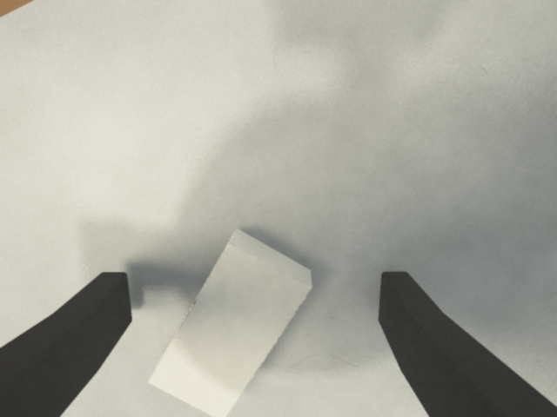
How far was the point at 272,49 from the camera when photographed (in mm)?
133

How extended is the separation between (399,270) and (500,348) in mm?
52

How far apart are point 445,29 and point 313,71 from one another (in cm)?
4.5

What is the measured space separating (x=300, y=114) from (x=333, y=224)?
0.138ft

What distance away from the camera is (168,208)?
0.148 m

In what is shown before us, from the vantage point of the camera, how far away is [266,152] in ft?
0.464

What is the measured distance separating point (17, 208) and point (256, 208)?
0.301 ft

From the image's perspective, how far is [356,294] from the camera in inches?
5.99

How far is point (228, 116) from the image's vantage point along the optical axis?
0.139m

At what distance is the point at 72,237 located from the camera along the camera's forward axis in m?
0.152

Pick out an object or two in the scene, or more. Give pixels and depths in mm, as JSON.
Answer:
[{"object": "block", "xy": [231, 325], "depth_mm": 139}]

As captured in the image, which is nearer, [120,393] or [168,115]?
[168,115]

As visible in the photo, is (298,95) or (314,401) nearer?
(298,95)

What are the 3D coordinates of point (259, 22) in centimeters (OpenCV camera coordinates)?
(-0.6, -6.2, 13.1)

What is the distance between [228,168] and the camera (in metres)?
0.143

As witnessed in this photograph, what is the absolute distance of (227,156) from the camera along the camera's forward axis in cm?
14.2

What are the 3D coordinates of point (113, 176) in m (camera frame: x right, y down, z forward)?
(-0.061, -0.012, 0.146)
